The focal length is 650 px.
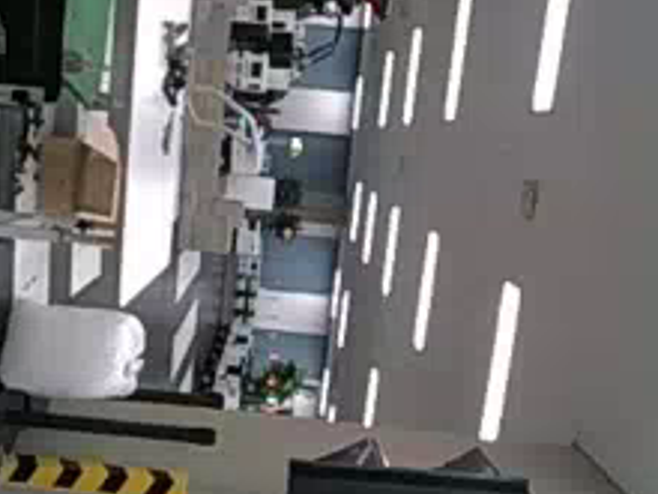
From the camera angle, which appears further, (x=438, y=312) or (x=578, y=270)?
(x=438, y=312)

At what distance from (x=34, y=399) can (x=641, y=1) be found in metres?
3.417

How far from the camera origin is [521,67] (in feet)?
16.189

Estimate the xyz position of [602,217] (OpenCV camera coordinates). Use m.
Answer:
(1.374, -0.153, 3.489)

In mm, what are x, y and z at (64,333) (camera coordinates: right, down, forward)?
(-1053, 345, 2468)

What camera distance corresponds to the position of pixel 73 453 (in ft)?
8.676

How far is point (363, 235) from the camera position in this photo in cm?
1056.1

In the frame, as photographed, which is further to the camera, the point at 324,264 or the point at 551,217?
the point at 324,264

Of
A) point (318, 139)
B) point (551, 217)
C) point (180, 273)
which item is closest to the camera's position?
point (551, 217)

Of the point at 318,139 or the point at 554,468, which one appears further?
the point at 318,139

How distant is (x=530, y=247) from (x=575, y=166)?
2.249 feet

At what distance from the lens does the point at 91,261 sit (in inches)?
139.08

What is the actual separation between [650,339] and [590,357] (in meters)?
0.502

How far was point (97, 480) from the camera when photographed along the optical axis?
8.435 feet

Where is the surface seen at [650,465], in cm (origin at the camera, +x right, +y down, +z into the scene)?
(131.1, 90.3, 284.1)

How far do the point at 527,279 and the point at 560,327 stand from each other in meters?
0.610

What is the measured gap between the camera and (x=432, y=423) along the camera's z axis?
620.6cm

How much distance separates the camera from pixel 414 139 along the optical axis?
27.900 ft

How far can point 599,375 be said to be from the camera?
3325 mm

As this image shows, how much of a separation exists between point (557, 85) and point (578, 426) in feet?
6.827

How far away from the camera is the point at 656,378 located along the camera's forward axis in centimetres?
287.9

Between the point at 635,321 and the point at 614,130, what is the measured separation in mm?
1019

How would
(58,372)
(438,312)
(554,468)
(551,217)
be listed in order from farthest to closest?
1. (438,312)
2. (551,217)
3. (554,468)
4. (58,372)
